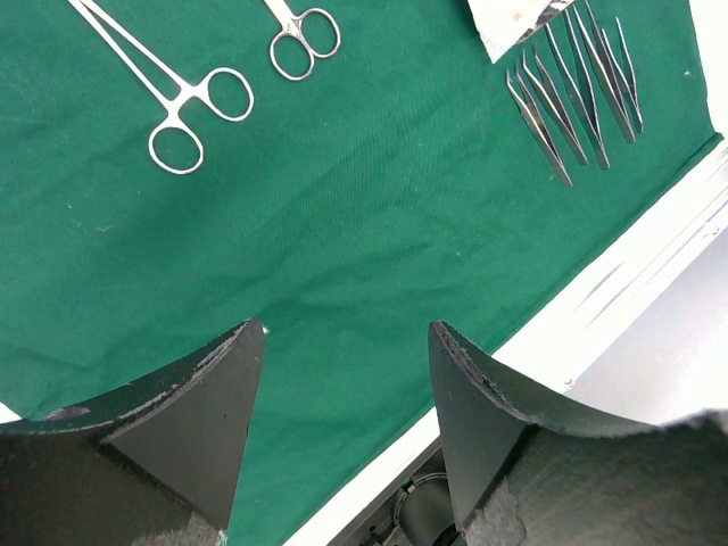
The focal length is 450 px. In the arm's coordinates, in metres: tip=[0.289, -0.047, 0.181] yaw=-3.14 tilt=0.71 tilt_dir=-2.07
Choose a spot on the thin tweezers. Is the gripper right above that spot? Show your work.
Thin tweezers: pixel (527, 102)
Spot straight below the gripper: (262, 241)
Gap right in the image ≈ 0.211 m
Gap up in the image ≈ 0.096 m
Image right, in the arm's axes = (cos(yaw), sin(yaw)) = (cos(-3.14), sin(-3.14)) = (-1.000, -0.002)
Image up, in the arm's axes = (-sin(yaw), cos(yaw)) = (0.002, -1.000)
Move = gap right × image right + gap up × image up = 0.211 × (-1.000, -0.002) + 0.096 × (0.002, -1.000) = (-0.211, -0.096) m
New position = tip + move = (0.289, -0.047) + (-0.211, -0.096) = (0.078, -0.143) m
Distance to move = √((-0.211)² + (-0.096)²) = 0.232 m
Lined up (within 0.02 m)? 0.232 ≥ 0.02, so no
